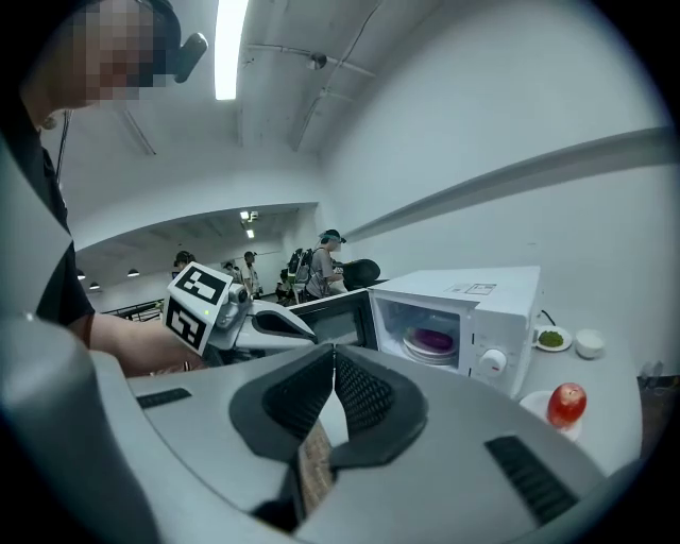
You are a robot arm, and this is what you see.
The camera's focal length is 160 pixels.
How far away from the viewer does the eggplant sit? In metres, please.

0.40

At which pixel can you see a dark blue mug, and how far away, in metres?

Not visible

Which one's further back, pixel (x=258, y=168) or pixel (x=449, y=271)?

pixel (x=258, y=168)

